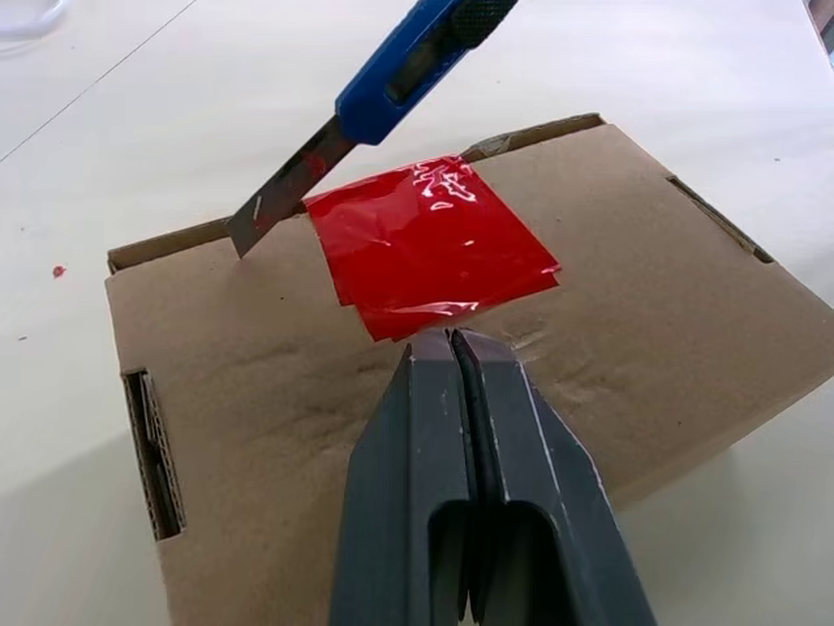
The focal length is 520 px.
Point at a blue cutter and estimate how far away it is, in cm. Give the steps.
Pixel: (441, 29)
Edges: (343, 92), (386, 136)
Apparent size = √((386 − 343)² + (136 − 92)²) = 62 px
True size ≈ 1.2 cm
Depth = focal length × true size / apparent size = 520 × 1.2 / 62 = 10.1 cm
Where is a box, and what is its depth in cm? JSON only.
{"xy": [675, 338], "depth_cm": 11.5}
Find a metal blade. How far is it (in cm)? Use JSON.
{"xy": [276, 201], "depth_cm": 12.3}
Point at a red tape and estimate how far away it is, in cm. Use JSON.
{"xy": [424, 247], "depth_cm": 13.3}
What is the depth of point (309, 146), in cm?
11.9
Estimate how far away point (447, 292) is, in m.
0.12
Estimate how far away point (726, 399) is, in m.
0.11
